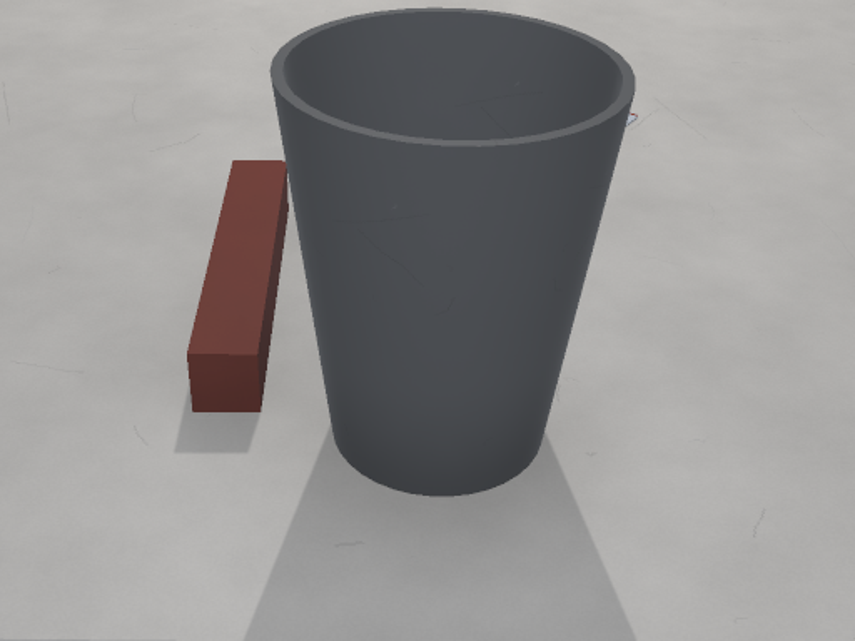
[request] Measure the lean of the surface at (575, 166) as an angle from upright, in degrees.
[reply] 7
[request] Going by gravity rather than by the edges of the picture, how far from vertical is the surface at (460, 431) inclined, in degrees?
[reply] 7
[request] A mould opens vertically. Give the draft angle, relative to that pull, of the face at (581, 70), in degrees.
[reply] 7
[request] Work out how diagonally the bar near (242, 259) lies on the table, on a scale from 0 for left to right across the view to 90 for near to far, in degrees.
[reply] 88
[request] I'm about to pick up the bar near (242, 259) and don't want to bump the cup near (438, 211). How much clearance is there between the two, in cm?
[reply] 1.9
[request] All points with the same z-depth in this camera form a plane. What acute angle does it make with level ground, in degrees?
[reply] 56
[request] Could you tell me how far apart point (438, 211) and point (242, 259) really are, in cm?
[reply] 13.8
